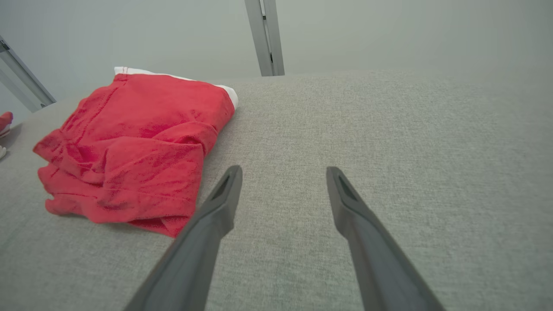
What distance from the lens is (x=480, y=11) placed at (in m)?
0.457

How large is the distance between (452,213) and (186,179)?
18.8 centimetres

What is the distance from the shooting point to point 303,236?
0.472ft

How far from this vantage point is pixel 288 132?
221mm

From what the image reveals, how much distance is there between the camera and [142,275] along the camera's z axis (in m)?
0.142

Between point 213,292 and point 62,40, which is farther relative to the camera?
point 62,40

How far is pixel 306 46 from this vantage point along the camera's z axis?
22.97 inches

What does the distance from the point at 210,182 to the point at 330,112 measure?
14.7 cm

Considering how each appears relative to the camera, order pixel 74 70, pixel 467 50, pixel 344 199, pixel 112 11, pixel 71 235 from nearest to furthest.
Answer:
pixel 344 199
pixel 71 235
pixel 467 50
pixel 112 11
pixel 74 70

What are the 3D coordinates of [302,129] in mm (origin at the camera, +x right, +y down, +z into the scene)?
(27, -26, 223)

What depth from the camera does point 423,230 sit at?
135 millimetres

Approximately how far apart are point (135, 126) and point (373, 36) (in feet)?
1.896

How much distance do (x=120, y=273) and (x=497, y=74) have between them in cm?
44.7

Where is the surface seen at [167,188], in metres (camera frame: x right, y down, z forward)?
(-0.078, 0.024, 0.153)

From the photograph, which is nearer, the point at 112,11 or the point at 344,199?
the point at 344,199

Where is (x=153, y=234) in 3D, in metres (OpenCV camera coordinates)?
(-0.094, 0.062, 0.162)

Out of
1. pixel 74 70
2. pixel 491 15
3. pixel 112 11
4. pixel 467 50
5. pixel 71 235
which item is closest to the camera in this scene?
pixel 71 235

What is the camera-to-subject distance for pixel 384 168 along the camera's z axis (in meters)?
0.173

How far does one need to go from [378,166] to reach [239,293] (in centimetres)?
13.8

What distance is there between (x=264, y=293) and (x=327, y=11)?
59.9cm

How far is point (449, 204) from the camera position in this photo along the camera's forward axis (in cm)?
14.5

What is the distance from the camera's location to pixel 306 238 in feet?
0.468

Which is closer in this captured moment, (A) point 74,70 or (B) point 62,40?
(B) point 62,40
